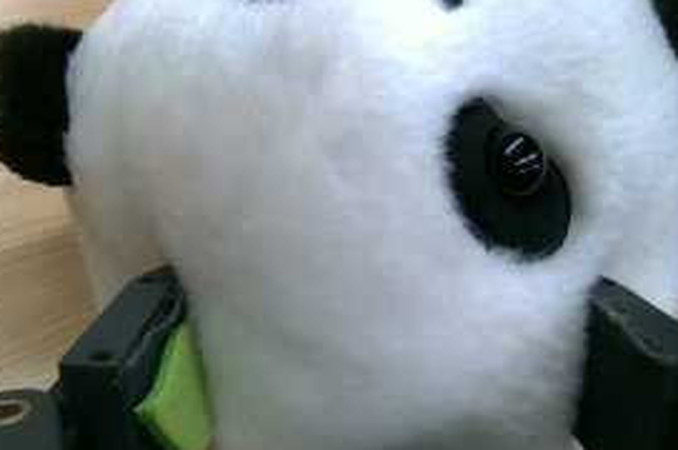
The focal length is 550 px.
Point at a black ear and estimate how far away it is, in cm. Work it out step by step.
Position in the image: (23, 101)
Opposite edges: (22, 177), (32, 27)
Size in pixels = √((32 − 22)² + (177 − 27)²) = 150 px
Physical size ≈ 3.2 cm
Distance from the camera = focal length × physical size ÷ size in pixels = 550 × 3.2 ÷ 150 = 11.7 cm
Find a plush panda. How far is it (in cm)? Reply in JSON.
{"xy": [389, 163], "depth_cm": 8.2}
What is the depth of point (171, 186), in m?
0.10
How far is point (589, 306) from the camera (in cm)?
7.9
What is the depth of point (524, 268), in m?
0.09
